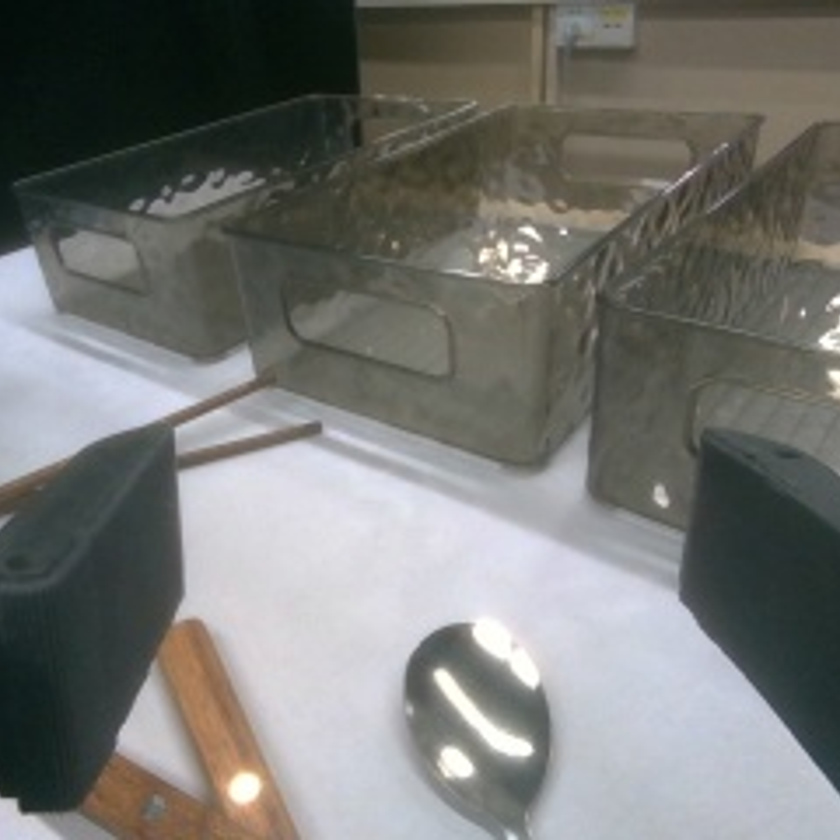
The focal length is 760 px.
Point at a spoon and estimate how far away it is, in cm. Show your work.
Location: (474, 694)
Edge pixels: (411, 729), (547, 729)
Apparent size = 547 − 411 = 136 px
True size ≈ 3.4 cm
Distance from the camera = focal length × true size ÷ apparent size = 760 × 3.4 ÷ 136 = 19.0 cm
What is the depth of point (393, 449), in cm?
31.0
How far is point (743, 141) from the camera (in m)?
0.38
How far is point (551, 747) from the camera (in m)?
0.19
